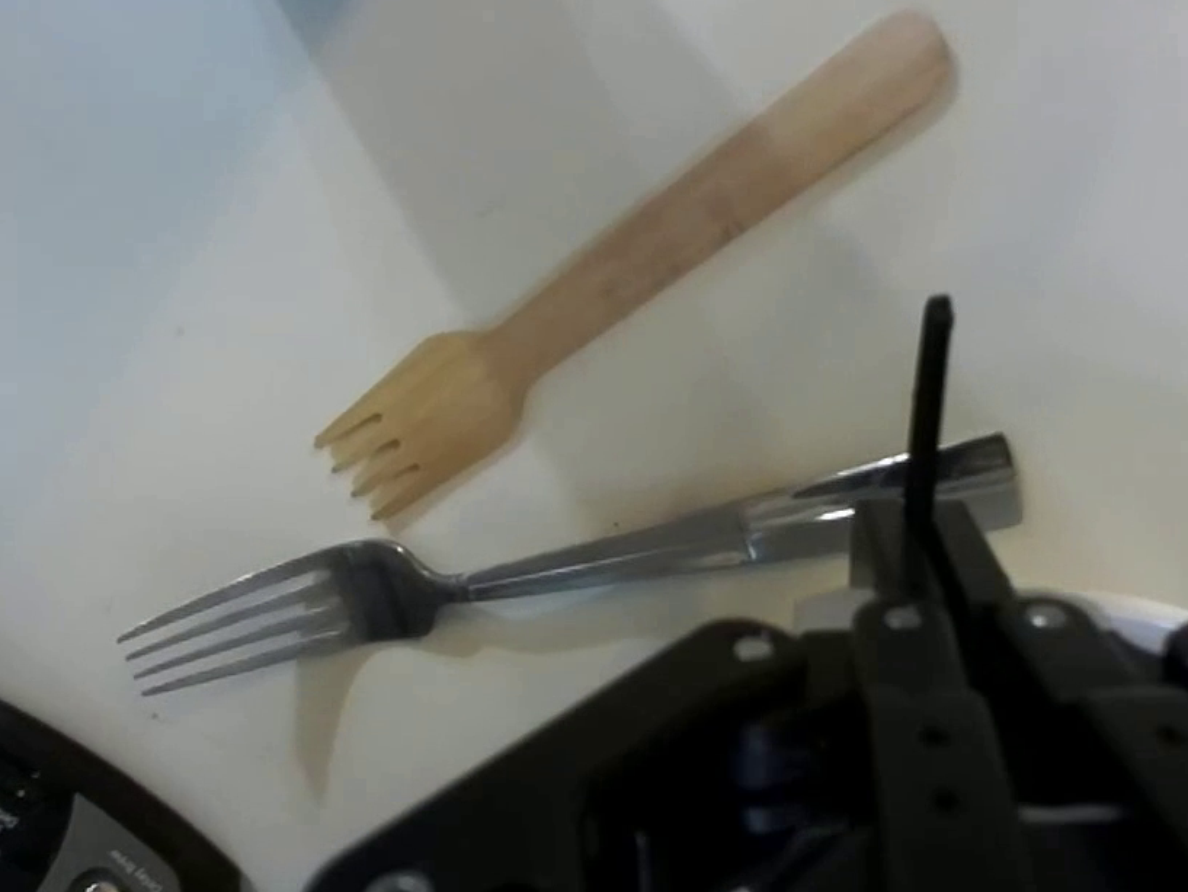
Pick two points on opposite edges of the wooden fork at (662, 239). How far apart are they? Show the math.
Actual span ≈ 15.2 cm
Edges: (354, 476), (938, 29)
Apparent span = √((938 - 354)² + (476 - 29)²) = 735 px
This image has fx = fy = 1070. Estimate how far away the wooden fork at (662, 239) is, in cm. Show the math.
Distance = focal length × actual span / apparent span = 1070 × 15.2 / 735 = 22.1 cm
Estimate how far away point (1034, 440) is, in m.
0.202
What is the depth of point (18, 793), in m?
0.258
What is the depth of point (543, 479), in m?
0.228
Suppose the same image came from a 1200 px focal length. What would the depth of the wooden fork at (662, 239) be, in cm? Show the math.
Distance = focal length × actual span / apparent span = 1200 × 15.2 / 735 = 24.8 cm
